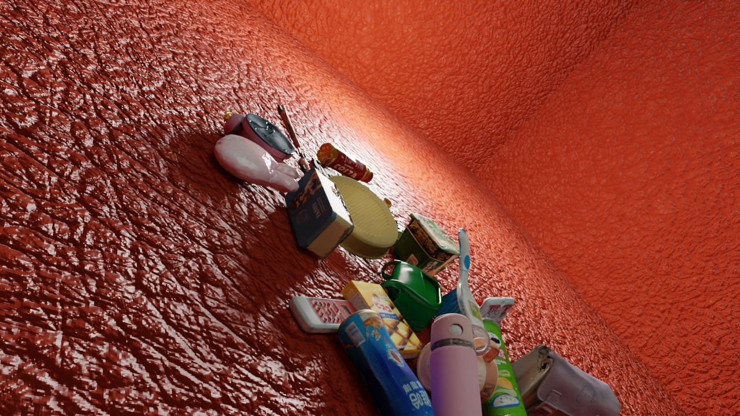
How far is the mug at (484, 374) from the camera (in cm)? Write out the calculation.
Opposite edges: (416, 370), (497, 370)
True size parallel to the image plane ≈ 12.6 cm
Size in pixels = 497 - 416 = 81 px
Focal length ≈ 530 px
Depth = focal length · true size / size in pixels = 530 · 12.6 / 81 = 82.4 cm
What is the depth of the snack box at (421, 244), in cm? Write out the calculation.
Opposite edges: (403, 230), (457, 258)
True size parallel to the image plane ≈ 13.2 cm
Size in pixels = √((457 - 403)² + (258 - 230)²) = 61 px
Depth = focal length · true size / size in pixels = 530 · 13.2 / 61 = 114.7 cm
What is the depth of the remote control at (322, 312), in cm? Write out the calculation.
Opposite edges: (289, 304), (356, 311)
True size parallel to the image plane ≈ 9.6 cm
Size in pixels = √((356 - 289)² + (311 - 304)²) = 67 px
Depth = focal length · true size / size in pixels = 530 · 9.6 / 67 = 75.9 cm
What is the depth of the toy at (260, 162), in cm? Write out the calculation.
Opposite edges: (215, 143), (297, 189)
True size parallel to the image plane ≈ 16.5 cm
Size in pixels = √((297 - 215)² + (189 - 143)²) = 94 px
Depth = focal length · true size / size in pixels = 530 · 16.5 / 94 = 93.0 cm
